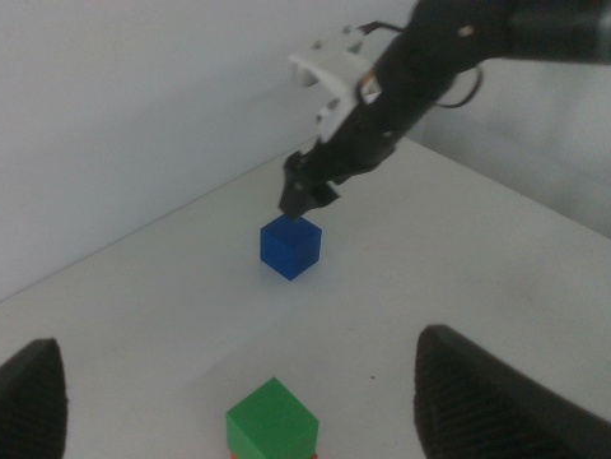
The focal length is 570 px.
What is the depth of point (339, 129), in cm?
46.6
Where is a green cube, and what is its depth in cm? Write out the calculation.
Location: (270, 421)
Opposite edges: (227, 418), (316, 418)
Size in pixels = 316 - 227 = 89 px
Physical size ≈ 6.7 cm
Depth = focal length * physical size / size in pixels = 570 * 6.7 / 89 = 42.9 cm
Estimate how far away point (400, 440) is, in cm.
52.6
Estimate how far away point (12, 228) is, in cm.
62.2
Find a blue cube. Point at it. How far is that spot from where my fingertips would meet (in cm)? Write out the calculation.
Where the fingertips would meet: pixel (250, 371), depth ≈ 11.9 cm
Blue cube: pixel (290, 236), depth ≈ 65.6 cm
Forward = object depth - fingertip depth = 65.6 - 11.9 = 53.7 cm
Right of the fingertips ≈ 6.2 cm
Down from the fingertips ≈ -2.4 cm
Distance = sqrt(forward^2 + right^2 + down^2) = sqrt(53.7^2 + 6.2^2 + (-2.4)^2) = 54.1 cm
